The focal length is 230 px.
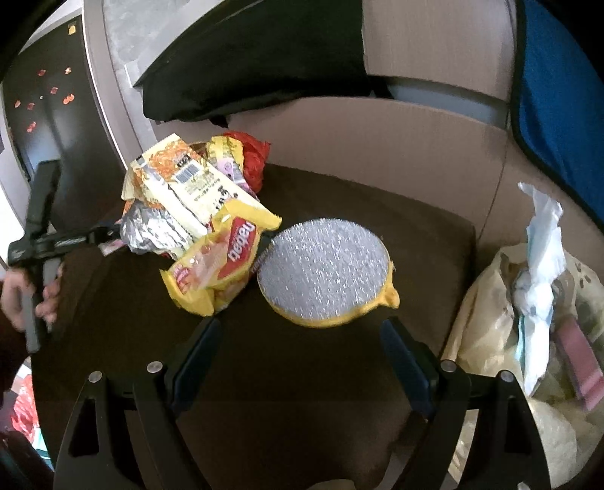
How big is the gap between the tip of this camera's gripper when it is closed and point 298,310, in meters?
0.03

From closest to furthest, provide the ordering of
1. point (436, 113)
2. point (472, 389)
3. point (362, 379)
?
1. point (472, 389)
2. point (362, 379)
3. point (436, 113)

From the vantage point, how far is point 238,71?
23.8 centimetres

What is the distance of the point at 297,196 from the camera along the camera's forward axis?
0.28 m

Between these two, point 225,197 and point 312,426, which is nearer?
point 312,426

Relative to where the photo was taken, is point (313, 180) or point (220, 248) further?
point (313, 180)

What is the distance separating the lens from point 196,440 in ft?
0.34

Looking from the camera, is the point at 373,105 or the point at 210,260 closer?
the point at 210,260

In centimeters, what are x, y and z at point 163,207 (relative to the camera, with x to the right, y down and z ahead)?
(-13.4, -4.6, 19.5)

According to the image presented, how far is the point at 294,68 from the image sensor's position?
7.99 inches

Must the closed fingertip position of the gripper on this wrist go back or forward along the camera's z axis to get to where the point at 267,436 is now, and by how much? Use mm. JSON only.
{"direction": "back", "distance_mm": 23}

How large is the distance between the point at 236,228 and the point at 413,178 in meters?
0.20

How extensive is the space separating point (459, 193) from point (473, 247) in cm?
5.9

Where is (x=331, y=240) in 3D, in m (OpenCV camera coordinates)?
(0.025, -0.012, 0.193)

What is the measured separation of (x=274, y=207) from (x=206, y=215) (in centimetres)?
8.5

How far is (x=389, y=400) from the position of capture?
0.11m

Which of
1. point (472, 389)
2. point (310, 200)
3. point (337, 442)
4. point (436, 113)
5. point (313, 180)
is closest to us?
point (472, 389)

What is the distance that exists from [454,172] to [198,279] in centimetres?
26.2

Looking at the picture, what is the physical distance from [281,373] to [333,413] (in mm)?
43

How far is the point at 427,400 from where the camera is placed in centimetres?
5.7

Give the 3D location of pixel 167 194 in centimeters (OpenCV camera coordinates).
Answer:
(-13.3, -6.0, 19.9)

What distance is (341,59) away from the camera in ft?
0.55

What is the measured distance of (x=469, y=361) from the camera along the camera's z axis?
0.10 m

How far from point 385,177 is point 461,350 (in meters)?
0.21

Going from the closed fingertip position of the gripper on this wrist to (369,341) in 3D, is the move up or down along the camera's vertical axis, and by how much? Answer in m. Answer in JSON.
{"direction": "down", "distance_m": 0.021}

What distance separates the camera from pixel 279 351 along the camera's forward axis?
147mm

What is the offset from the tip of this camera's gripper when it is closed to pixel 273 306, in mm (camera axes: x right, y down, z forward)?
(-21, 1, 36)
